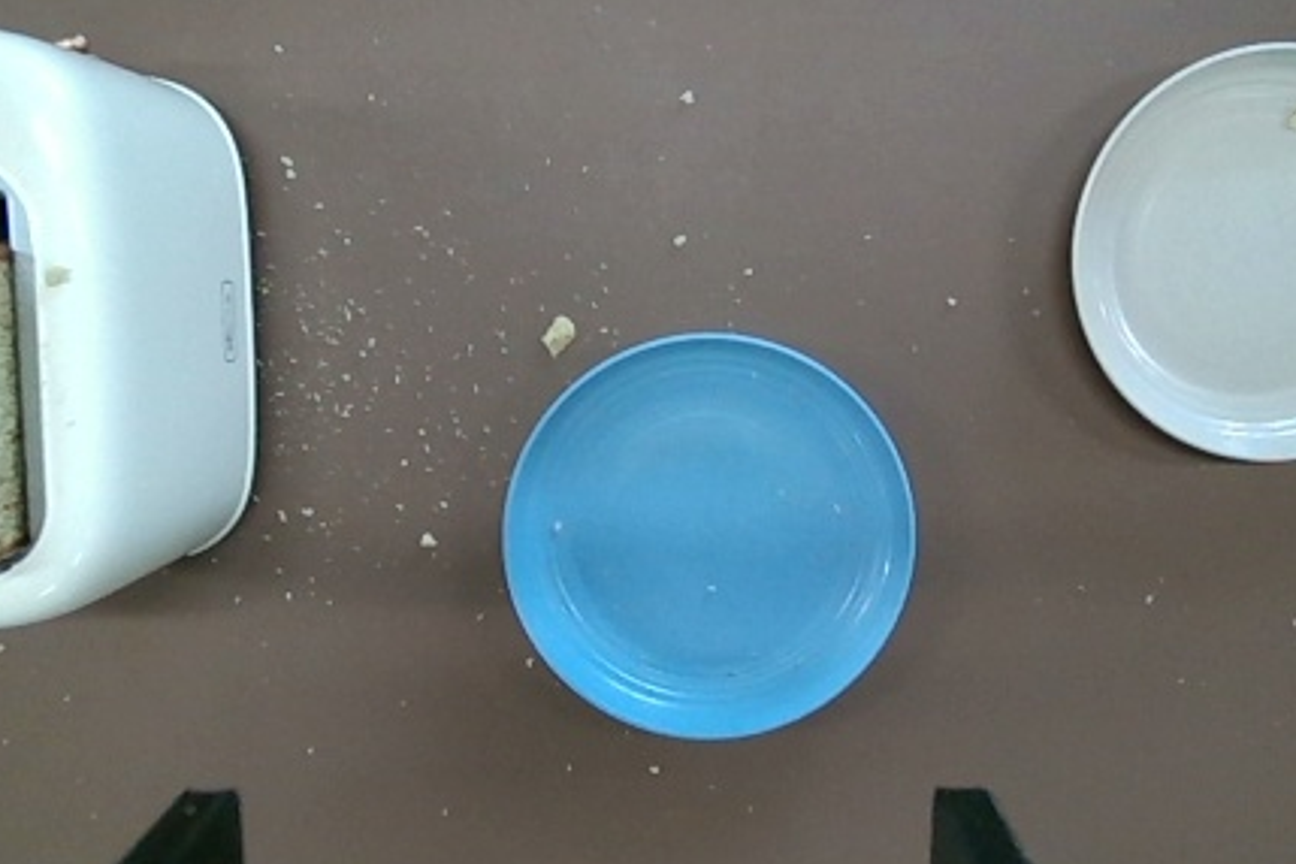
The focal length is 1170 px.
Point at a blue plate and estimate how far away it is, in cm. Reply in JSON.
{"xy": [708, 533], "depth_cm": 58.2}
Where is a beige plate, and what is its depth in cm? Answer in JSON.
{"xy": [1279, 252], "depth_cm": 57.0}
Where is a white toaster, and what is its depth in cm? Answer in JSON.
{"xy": [143, 330], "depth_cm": 44.8}
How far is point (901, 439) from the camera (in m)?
0.583
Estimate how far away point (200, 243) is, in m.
0.508
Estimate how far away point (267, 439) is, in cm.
58.5
